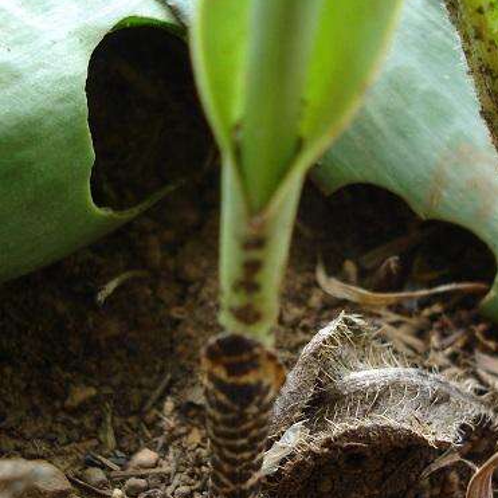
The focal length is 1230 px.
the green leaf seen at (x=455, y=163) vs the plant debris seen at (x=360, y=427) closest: plant debris
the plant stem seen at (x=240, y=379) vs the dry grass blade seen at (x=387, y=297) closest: plant stem
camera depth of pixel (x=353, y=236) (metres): 0.238
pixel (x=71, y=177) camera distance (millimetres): 189
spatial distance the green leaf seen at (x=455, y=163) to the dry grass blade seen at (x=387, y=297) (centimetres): 2.7
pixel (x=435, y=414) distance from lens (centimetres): 19.0
